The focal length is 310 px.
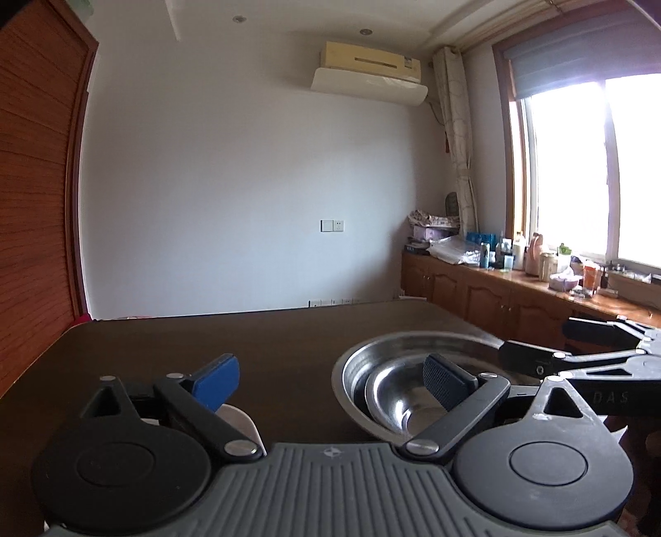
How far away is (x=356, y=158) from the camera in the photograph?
214.2cm

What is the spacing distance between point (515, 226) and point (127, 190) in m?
2.653

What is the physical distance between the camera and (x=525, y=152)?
63.04 inches

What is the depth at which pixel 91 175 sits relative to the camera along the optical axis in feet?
5.330

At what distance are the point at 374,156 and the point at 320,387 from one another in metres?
2.181

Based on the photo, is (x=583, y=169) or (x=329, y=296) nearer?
(x=583, y=169)

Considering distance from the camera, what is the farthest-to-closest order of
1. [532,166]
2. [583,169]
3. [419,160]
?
[419,160], [532,166], [583,169]

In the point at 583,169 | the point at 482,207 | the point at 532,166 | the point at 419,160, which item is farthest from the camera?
the point at 419,160

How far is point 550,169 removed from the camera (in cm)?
149.1

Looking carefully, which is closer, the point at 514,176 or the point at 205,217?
the point at 514,176

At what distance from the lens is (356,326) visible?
0.473 metres

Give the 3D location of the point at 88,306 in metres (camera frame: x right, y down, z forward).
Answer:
(-1.892, 0.148, 1.818)

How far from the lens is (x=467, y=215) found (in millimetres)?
2014

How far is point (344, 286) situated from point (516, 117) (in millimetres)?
1785

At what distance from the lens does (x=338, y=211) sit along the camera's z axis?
2.201m

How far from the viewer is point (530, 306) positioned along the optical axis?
4.078ft

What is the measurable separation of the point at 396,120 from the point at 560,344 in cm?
196.3

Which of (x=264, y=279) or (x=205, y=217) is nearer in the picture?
(x=205, y=217)

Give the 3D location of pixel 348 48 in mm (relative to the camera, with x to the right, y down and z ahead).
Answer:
(107, -1747, 1751)

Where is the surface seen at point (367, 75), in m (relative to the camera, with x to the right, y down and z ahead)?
(0.233, -1.467, 1.766)

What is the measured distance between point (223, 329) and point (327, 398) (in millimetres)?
229

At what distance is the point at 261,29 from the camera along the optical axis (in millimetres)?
1679

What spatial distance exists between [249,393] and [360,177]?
2.124m
